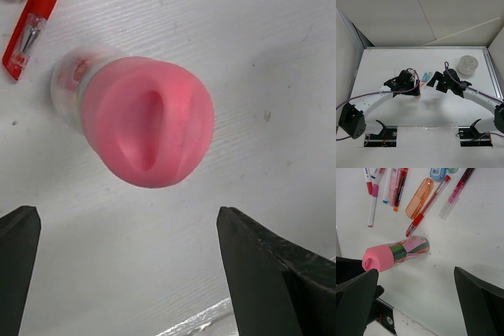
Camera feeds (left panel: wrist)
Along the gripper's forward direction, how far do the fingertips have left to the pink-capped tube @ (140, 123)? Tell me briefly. Approximately 0.6 cm.
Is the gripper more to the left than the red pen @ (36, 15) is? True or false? False
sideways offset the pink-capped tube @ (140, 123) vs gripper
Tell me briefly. Best guess: 0.5 cm right.
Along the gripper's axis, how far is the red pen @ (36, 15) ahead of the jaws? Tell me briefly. Roughly 11.2 cm.
